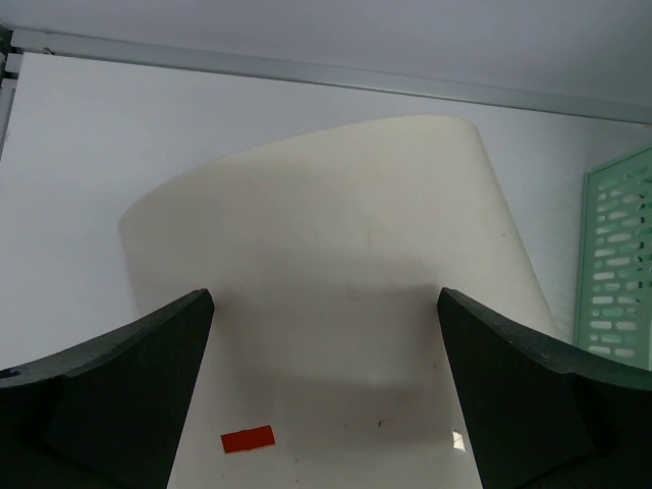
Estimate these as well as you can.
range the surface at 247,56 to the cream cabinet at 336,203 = 36 cm
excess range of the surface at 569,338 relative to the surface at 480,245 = 26 cm
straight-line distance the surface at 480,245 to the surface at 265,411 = 10 cm
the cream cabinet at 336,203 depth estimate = 14 cm
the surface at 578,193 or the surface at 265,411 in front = the surface at 265,411
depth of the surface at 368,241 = 14 cm
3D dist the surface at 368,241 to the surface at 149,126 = 35 cm
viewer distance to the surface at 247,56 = 43 cm
